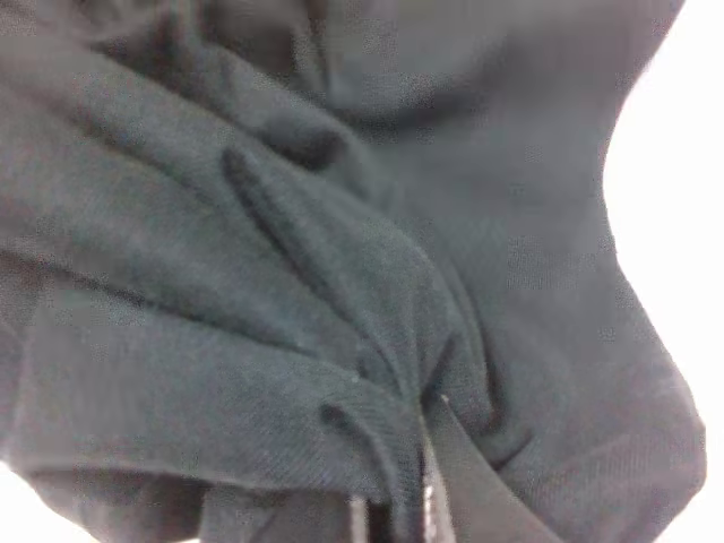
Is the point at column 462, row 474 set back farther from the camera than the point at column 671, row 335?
No
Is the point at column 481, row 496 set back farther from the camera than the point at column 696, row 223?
No
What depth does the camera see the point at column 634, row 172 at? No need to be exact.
About 27 cm
